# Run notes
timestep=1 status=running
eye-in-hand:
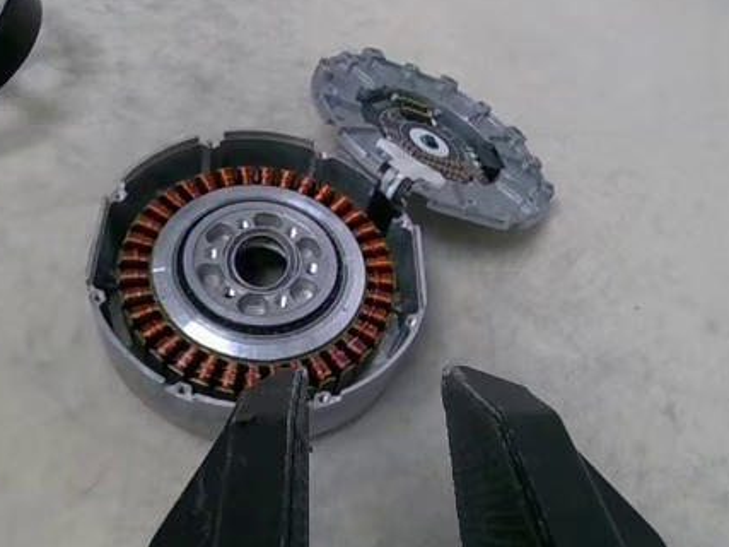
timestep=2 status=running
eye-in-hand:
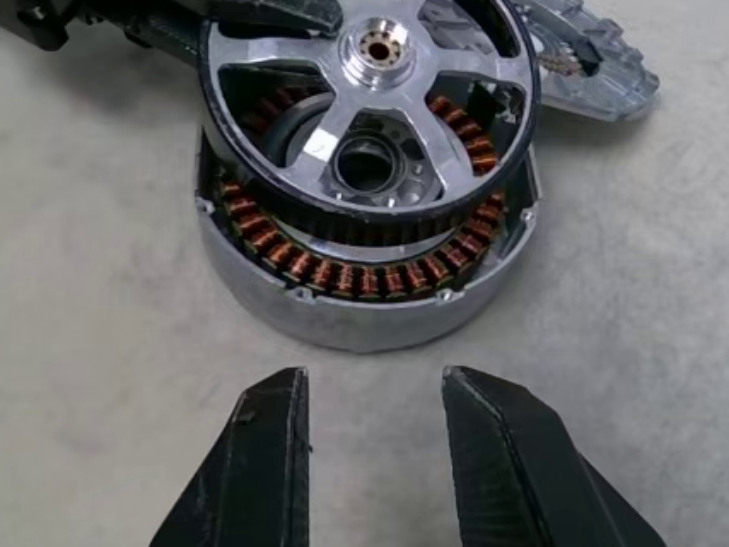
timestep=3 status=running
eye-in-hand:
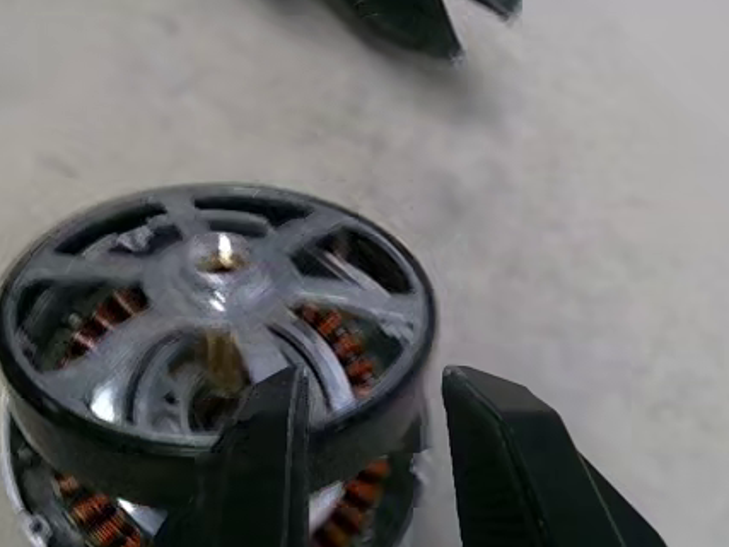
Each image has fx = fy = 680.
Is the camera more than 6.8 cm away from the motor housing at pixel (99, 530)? Yes
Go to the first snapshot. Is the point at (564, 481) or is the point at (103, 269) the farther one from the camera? The point at (103, 269)
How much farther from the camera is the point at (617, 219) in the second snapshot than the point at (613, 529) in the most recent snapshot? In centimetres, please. 14.8 cm
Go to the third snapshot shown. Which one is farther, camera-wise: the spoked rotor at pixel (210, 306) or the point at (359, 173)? The point at (359, 173)
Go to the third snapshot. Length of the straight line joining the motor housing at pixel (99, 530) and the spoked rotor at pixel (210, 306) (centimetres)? 5.1 cm
